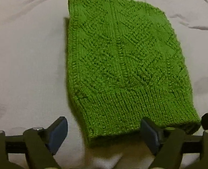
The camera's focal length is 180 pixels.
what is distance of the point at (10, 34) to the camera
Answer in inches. 11.8
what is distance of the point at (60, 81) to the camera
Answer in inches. 9.9
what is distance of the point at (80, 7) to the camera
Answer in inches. 12.0
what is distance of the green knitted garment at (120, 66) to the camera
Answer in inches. 9.3
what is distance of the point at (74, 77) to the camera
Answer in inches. 8.8
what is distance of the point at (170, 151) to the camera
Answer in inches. 3.0
